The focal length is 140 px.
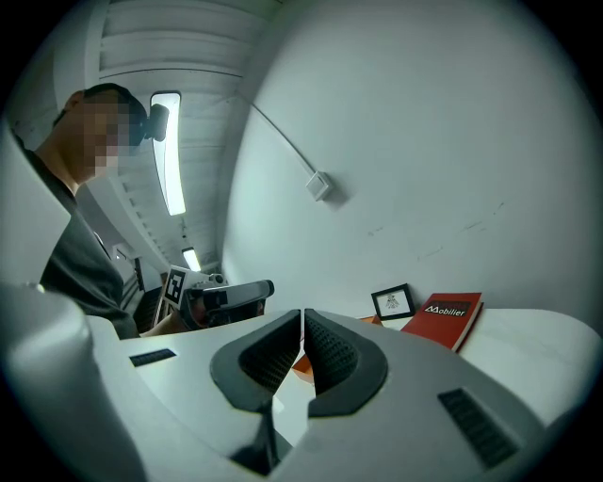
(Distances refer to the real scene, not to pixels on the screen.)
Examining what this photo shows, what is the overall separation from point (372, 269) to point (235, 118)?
1519 mm

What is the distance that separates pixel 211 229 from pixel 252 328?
9.458 feet

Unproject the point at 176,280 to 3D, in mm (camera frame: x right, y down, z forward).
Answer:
(-206, 66, 185)

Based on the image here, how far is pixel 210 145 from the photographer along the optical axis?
1.150 metres

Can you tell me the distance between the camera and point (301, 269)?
2.759ft

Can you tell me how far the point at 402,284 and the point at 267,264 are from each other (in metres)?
0.991

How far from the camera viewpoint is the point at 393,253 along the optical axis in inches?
17.00

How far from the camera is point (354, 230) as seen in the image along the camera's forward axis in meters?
0.520

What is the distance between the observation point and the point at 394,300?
44.0 cm

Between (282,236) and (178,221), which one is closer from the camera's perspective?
(282,236)

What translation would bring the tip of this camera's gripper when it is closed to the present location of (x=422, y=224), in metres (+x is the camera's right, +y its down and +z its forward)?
(0.361, -0.098, 0.236)

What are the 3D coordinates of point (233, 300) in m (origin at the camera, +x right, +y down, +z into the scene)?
(-0.097, 0.086, 0.182)

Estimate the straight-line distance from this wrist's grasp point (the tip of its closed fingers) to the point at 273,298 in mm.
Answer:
1329

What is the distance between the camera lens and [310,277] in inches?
31.27

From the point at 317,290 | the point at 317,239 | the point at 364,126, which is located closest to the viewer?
the point at 364,126

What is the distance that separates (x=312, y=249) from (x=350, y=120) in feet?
1.909

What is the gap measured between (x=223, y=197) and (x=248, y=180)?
0.790 m

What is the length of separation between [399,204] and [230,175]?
146.6 centimetres

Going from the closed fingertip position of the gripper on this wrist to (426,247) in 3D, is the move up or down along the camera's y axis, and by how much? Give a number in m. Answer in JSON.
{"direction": "up", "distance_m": 0.032}

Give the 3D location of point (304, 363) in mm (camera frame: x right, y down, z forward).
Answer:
(11, 450, 420)

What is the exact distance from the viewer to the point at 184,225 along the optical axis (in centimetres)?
186.5

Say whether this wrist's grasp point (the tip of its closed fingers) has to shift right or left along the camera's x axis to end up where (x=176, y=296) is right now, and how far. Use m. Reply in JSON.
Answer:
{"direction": "left", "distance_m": 0.192}

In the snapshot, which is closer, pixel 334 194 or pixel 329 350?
pixel 329 350

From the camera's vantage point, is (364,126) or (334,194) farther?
(334,194)

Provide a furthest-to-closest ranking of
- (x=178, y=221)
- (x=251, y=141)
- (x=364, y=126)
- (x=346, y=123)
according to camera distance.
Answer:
(x=178, y=221) > (x=251, y=141) > (x=346, y=123) > (x=364, y=126)

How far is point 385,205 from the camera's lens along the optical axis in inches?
16.19

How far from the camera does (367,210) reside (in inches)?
18.11
